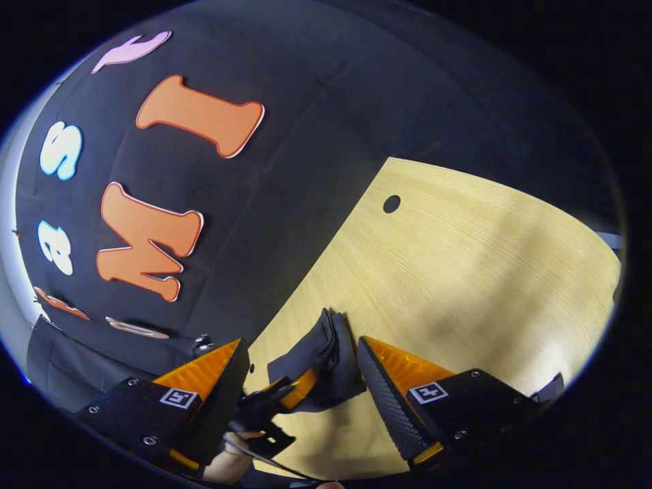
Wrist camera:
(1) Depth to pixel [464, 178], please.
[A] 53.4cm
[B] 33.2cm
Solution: B
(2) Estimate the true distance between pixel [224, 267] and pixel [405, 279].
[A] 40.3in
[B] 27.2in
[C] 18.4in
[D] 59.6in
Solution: C
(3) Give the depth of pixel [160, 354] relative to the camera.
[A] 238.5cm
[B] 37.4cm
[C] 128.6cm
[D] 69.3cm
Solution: D
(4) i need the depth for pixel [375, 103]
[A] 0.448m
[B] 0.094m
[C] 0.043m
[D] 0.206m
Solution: A
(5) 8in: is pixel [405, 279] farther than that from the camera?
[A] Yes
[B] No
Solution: A
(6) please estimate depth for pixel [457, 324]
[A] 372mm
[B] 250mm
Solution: B
